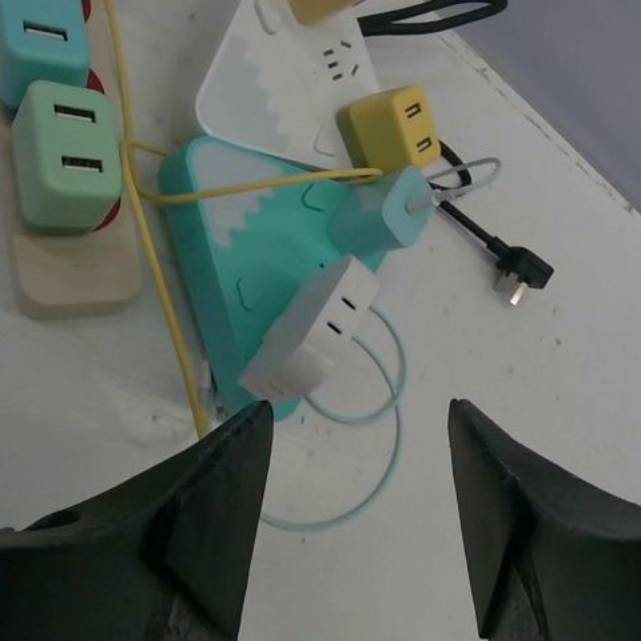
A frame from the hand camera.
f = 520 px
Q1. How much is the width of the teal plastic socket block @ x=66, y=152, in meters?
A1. Approx. 0.037m.

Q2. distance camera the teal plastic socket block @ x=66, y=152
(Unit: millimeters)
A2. Approx. 171mm.

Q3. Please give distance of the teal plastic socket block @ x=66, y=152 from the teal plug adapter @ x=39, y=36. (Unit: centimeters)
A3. Approx. 4.1cm.

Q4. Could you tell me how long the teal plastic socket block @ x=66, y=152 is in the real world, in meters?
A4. Approx. 0.054m.

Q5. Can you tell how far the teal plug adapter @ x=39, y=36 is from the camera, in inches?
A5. Approx. 6.8in.

